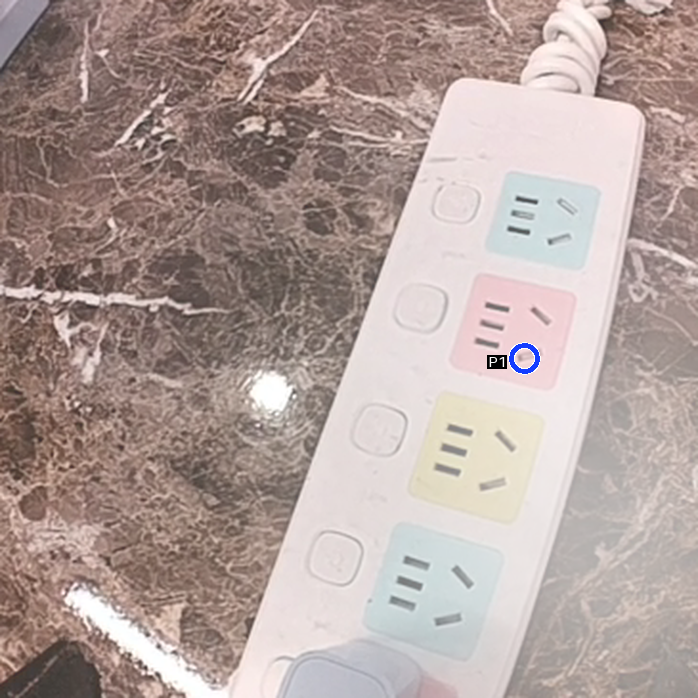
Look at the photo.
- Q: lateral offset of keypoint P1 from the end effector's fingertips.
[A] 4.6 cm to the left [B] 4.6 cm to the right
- [B]
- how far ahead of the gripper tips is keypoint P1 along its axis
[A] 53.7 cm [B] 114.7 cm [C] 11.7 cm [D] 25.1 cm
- [C]
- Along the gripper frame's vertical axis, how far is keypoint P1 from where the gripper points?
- 0.2 cm up.
